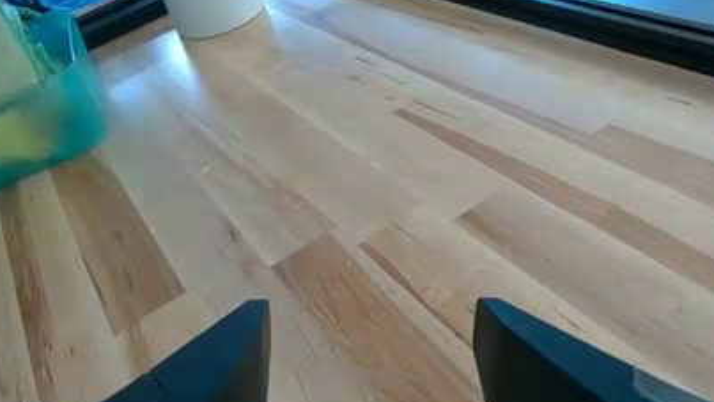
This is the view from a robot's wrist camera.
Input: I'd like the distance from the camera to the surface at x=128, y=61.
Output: Around 59.1 centimeters.
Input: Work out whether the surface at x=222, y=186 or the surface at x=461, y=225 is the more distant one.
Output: The surface at x=222, y=186.
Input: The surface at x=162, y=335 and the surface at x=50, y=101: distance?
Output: Around 24.4 centimeters.
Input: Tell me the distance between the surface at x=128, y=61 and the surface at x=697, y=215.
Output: Around 52.9 centimeters.
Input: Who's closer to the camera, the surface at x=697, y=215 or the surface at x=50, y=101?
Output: The surface at x=697, y=215.
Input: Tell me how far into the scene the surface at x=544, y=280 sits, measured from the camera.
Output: Around 26.5 centimeters.
